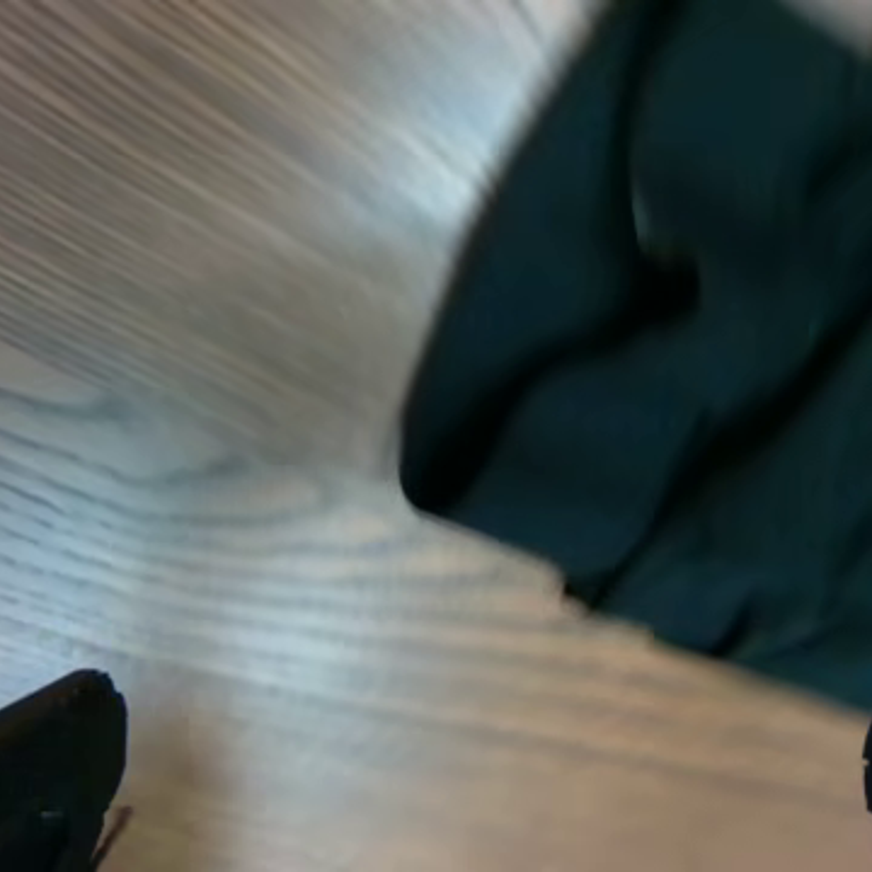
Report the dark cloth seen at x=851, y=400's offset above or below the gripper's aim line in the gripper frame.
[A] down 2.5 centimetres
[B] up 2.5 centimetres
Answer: A
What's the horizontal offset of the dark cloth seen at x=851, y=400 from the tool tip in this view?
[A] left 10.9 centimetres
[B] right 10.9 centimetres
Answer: B
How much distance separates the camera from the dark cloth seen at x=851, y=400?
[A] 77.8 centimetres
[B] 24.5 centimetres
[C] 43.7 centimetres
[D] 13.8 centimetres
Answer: B
